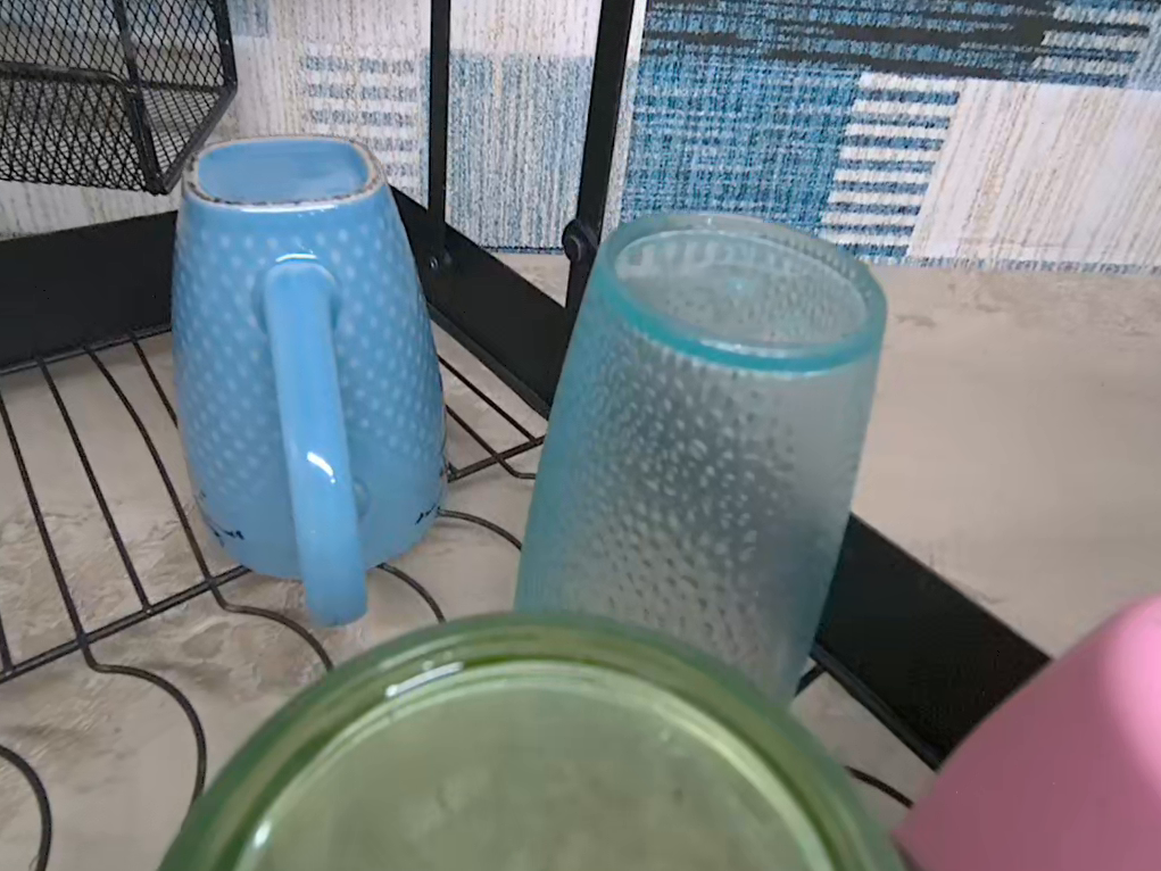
Input: Give me the width of the blue mug at (304, 353), please. In centimetres, please. No need to be exact. Number only.
Output: 7
Input: Quick question, how long is the blue mug at (304, 353) (centimetres)? No need to be exact. Number only.
Output: 12
Input: What's the depth to the blue mug at (304, 353) (centimetres)? No need to be exact. Number only.
Output: 18
